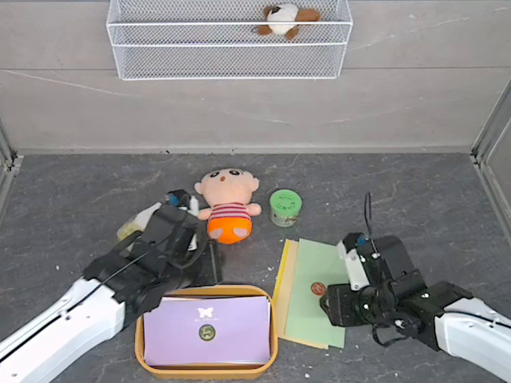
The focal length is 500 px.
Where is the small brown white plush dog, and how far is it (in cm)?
(284, 20), 88.3 cm
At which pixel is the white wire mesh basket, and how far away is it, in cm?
(263, 33), 90.0 cm
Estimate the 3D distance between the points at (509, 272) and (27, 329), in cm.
94.9
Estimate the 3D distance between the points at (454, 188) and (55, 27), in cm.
95.1
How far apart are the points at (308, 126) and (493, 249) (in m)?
0.488
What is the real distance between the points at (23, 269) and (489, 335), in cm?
84.7
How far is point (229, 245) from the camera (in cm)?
105.0
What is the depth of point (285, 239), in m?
1.063
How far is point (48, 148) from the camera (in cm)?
126.0
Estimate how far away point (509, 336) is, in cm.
53.8
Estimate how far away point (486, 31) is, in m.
1.019
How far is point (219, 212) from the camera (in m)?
1.037
